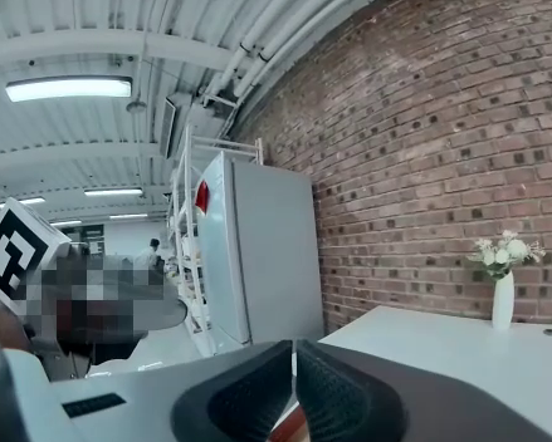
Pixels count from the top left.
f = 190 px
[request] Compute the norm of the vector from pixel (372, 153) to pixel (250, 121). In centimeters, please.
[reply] roughly 153.6 cm
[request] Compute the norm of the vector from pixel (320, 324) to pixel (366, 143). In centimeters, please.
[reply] roughly 106.0 cm
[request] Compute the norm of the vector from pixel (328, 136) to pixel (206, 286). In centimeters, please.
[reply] roughly 117.6 cm
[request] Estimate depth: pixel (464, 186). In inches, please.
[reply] roughly 20.8 in
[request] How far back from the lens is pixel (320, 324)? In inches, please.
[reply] roughly 40.2 in
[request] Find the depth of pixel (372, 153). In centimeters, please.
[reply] roughly 87.1 cm
